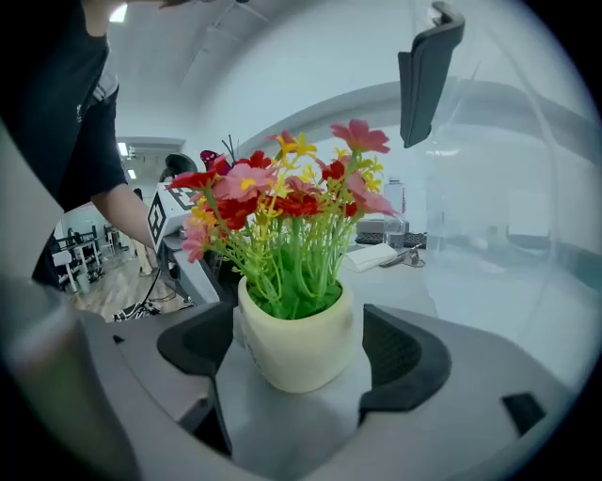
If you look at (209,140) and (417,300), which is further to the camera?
(209,140)

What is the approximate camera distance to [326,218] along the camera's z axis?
76 mm

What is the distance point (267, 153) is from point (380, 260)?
3.996 feet

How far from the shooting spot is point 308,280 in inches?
3.27

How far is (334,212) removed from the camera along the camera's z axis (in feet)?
0.249

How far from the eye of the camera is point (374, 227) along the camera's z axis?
2.001 ft

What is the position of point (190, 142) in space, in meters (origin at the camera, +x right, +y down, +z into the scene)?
(-1.696, -1.492, 1.697)

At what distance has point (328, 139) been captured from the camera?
0.797 m

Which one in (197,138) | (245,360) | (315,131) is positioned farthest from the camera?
(197,138)

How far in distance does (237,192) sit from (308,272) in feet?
0.222

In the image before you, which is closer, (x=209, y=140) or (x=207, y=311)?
(x=207, y=311)

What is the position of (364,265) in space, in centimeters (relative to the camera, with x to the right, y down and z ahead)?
(15.4, 6.8, 30.3)

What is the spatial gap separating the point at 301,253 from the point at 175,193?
0.647 ft

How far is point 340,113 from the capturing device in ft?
2.297

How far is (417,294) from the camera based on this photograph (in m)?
0.193

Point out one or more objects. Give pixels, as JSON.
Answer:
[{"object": "pot", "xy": [295, 342]}]

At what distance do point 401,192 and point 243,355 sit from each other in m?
0.481

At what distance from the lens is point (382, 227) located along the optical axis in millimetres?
586
